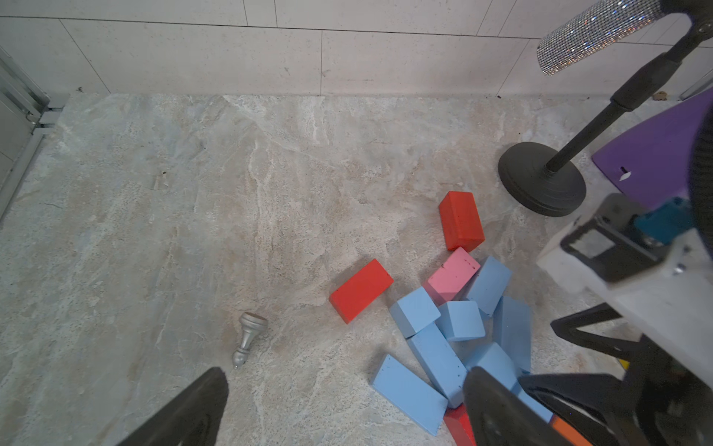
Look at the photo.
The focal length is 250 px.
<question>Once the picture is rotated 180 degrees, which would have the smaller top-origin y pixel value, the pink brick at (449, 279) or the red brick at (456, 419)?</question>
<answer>the red brick</answer>
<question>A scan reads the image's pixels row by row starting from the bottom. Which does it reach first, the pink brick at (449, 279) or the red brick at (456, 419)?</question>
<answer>the red brick</answer>
